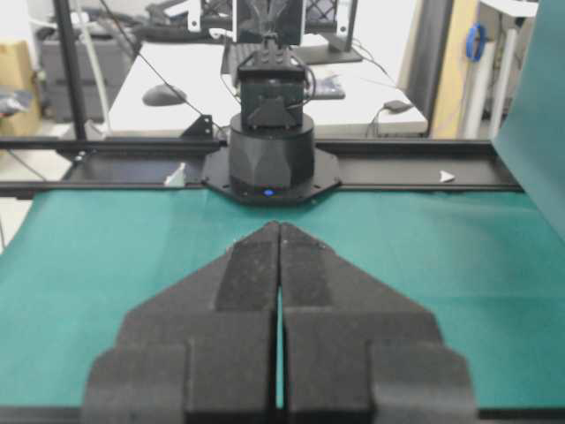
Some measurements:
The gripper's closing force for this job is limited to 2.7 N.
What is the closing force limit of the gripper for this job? 2.7 N
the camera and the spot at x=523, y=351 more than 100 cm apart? No
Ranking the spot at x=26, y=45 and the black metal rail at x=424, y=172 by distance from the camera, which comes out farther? The spot at x=26, y=45
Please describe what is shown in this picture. The picture shows dark gripper fingers above a green work surface, with a black robot base mounted on a dark metal frame and a white desk holding computer equipment behind it.
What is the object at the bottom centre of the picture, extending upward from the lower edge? It is a pair of dark gripper fingers.
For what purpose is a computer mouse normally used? Controlling a computer's pointer
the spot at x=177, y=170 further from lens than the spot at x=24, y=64 No
